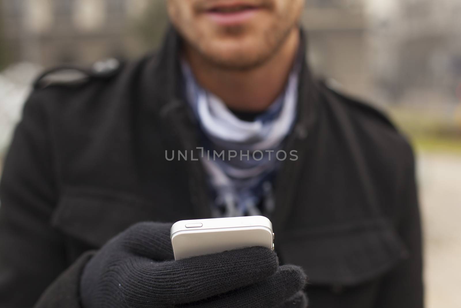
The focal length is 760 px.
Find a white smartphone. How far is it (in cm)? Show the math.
Pixel: (220, 235)
Edge pixels: (171, 240), (271, 230)
Apparent size = sqrt((271 - 171)^2 + (240 - 230)^2) = 100 px
Real size: about 5.8 cm
Depth = focal length * real size / apparent size = 760 * 5.8 / 100 = 44.1 cm
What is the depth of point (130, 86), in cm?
61.5
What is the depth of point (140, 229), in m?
0.466
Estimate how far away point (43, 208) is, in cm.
57.2
